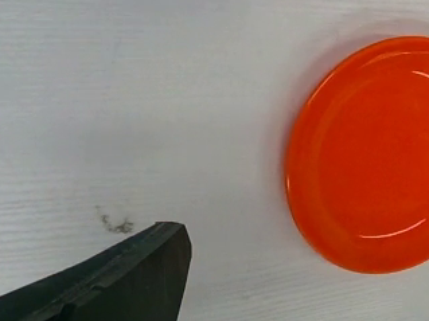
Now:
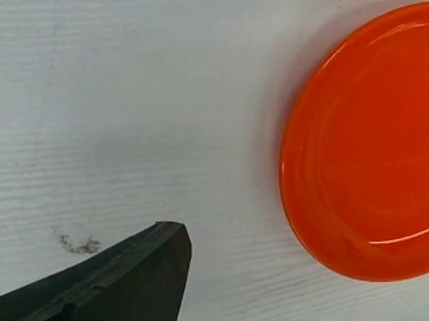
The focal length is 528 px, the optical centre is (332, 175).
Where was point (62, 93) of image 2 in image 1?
[116, 95]
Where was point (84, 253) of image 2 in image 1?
[119, 232]
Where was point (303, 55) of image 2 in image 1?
[306, 76]
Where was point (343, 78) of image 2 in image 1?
[338, 94]
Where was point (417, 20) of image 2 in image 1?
[398, 51]
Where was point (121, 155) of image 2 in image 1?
[158, 149]
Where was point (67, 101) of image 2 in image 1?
[120, 102]
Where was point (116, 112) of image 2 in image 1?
[156, 113]
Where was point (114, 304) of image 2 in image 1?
on the gripper
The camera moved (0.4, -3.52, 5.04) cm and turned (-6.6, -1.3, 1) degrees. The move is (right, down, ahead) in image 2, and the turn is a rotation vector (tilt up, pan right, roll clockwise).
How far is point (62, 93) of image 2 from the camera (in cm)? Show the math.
Match in image 1: (116, 95)
Lens distortion: small
Corrected for the turn = (116, 95) rotated by (6.6, 1.3, -1) degrees = (123, 36)
Shift in x = 123 - 62 = 61 px
Pixels from centre = 123 - 332 = -209 px
Depth = (focal length * move right - pixels from centre * move ahead) / shift = (528 * 0.4 - (-209) * 5.04) / 61 = (211.2 - (-1053.36)) / 61 = 1264.56 / 61 = 20.7 cm
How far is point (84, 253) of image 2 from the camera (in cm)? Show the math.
Match in image 1: (119, 232)
Lens distortion: small
Corrected for the turn = (119, 232) rotated by (6.6, 1.3, -1) degrees = (135, 174)
Shift in y = 174 - 253 = -79 px
Pixels from centre = 174 - 175 = -1 px
Depth = (focal length * move down - pixels from centre * move ahead) / shift = (528 * (-3.52) - (-1) * 5.04) / (-79) = (-1858.56 - (-5.04)) / (-79) = -1853.52 / (-79) = 23.5 cm
